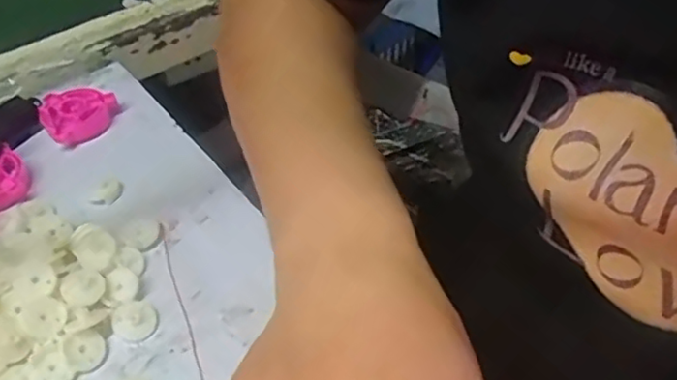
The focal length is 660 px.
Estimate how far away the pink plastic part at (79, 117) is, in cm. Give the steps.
Endpoints: (38, 110), (120, 110)
True size: about 6.0 cm
Size in pixels = 120 - 38 = 82 px
Distance = focal length * true size / size in pixels = 660 * 6.0 / 82 = 48.3 cm
